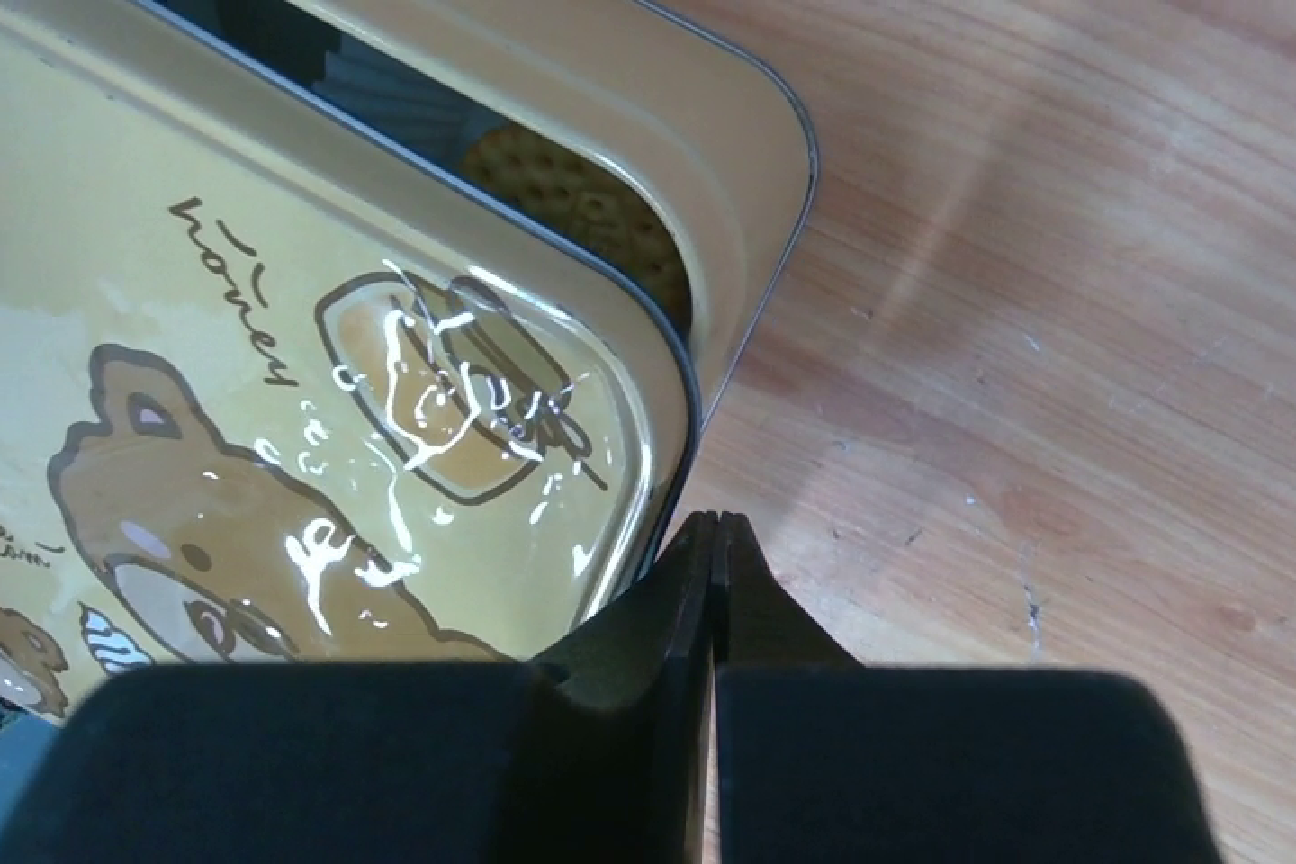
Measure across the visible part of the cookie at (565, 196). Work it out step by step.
Physical size ≈ 3.2 cm
Endpoints: (482, 136), (688, 284)
Apparent size = √((688 - 482)² + (284 - 136)²) = 254 px
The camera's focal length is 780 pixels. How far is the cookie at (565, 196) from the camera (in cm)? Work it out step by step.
Depth = focal length · physical size / apparent size = 780 · 3.2 / 254 = 9.8 cm
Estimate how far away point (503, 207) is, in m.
0.090
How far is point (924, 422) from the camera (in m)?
0.163
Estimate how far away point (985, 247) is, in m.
0.138
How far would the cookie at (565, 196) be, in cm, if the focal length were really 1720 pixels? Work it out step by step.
Depth = focal length · physical size / apparent size = 1720 · 3.2 / 254 = 21.7 cm
